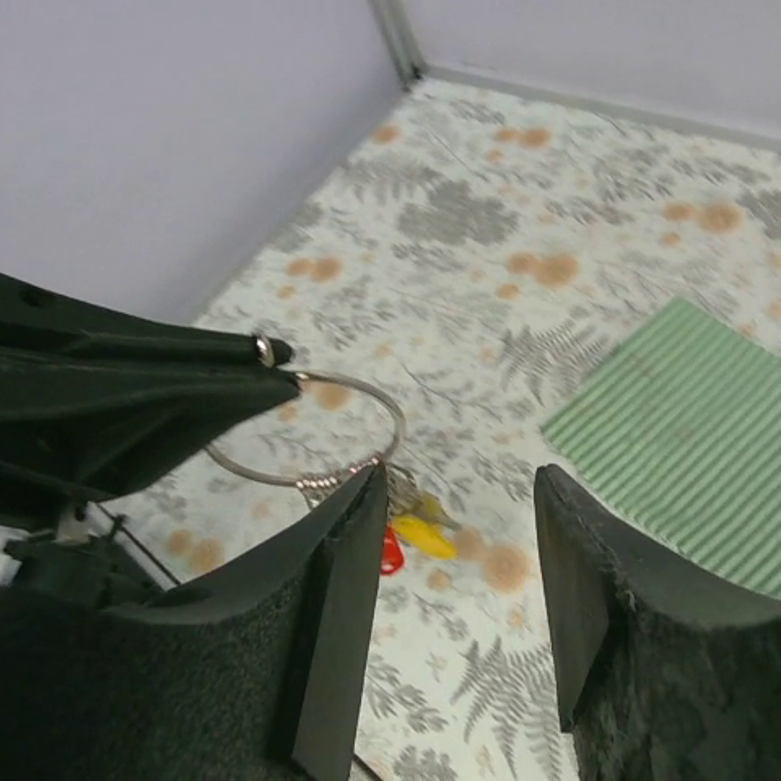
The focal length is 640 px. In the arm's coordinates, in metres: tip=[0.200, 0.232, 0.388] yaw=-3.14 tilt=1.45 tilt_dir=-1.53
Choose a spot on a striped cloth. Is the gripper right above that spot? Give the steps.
Striped cloth: pixel (760, 472)
Spot straight below the gripper: (614, 699)
Error right in the picture: about 0.132 m
Error up in the picture: about 0.157 m
Picture right, in the arm's axes = (cos(yaw), sin(yaw)) = (cos(-3.14), sin(-3.14)) = (-1.000, -0.002)
Picture up, in the arm's axes = (-sin(yaw), cos(yaw)) = (0.002, -1.000)
Move = error right * picture right + error up * picture up = 0.132 * (-1.000, -0.002) + 0.157 * (0.002, -1.000) = (-0.132, -0.157) m
Goal = tip + move = (0.200, 0.232) + (-0.132, -0.157) = (0.068, 0.075) m
Length of the move = sqrt((-0.132)^2 + (-0.157)^2) = 0.205 m
Lined up (within 0.02 m)? 0.205 >= 0.02, so no
